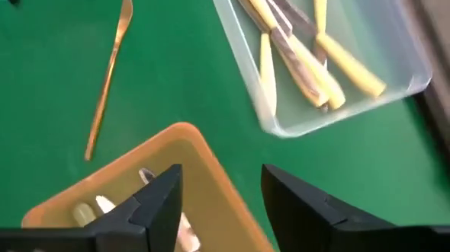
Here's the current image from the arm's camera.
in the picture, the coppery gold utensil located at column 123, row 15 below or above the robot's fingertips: above
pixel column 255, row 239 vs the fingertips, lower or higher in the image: lower
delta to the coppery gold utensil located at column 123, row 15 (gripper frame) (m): left 0.115, then up 0.090, then forward 0.256
